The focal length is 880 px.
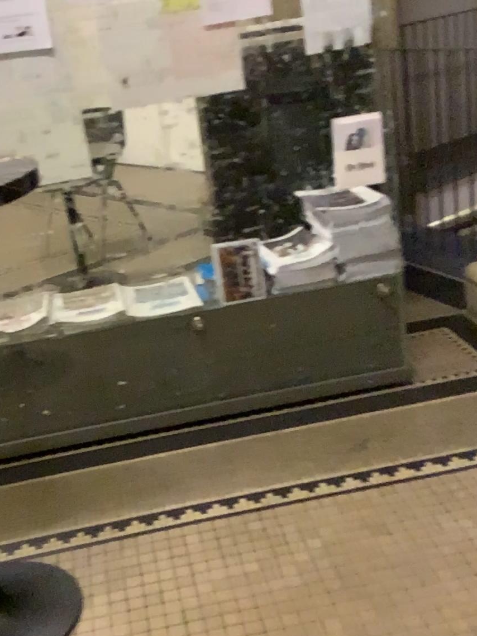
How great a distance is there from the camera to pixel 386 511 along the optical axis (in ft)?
8.07

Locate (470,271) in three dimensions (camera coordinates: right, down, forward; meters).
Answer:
(0.91, -0.18, 3.54)

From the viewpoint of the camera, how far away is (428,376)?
3.19 m

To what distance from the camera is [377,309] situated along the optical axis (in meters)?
3.12

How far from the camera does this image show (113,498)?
2.68 m

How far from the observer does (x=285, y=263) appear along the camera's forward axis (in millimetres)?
3000

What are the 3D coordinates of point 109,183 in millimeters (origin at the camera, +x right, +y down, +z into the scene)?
(-406, -423, 2763)

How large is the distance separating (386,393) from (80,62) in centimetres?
151

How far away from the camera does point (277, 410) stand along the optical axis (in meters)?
3.07

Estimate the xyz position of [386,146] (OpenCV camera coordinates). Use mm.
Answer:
(647, -754, 3913)

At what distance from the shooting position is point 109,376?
9.79 feet

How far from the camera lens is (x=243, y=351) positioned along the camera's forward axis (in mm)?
3055

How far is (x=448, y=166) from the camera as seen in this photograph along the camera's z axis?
4157 millimetres
